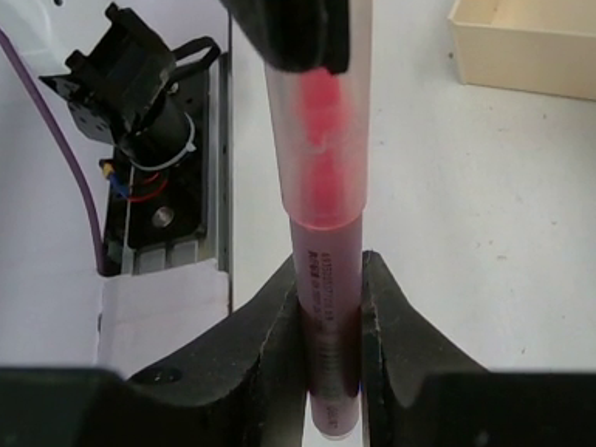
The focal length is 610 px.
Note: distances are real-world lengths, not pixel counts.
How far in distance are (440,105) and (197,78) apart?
24.7 centimetres

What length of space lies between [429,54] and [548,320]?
261 millimetres

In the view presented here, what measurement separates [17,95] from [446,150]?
50.1cm

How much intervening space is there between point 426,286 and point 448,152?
0.115m

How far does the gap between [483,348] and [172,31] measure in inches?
18.66

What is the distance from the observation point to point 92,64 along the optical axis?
0.441m

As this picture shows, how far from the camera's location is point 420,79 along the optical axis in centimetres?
51.4

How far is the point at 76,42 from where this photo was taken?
43.0cm

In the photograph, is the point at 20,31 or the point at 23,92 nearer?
the point at 20,31

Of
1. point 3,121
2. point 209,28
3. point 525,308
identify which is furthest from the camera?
point 3,121

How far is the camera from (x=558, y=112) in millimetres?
451

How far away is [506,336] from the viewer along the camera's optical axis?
0.387m

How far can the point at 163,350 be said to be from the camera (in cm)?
47.5

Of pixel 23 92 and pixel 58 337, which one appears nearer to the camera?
pixel 58 337

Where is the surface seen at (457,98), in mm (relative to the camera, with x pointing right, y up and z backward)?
(133, 105, -492)

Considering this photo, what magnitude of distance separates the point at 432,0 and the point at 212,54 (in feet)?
0.700

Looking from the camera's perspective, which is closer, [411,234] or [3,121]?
[411,234]

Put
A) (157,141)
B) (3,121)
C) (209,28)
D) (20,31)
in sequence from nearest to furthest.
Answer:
(20,31) < (157,141) < (209,28) < (3,121)

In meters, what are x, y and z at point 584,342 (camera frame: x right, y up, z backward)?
(0.180, -0.076, -0.368)

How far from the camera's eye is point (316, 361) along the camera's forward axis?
0.112 meters

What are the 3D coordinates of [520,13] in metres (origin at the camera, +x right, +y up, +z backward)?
(0.196, 0.185, -0.507)

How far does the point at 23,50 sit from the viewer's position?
43.1cm

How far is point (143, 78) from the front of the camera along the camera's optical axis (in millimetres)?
467
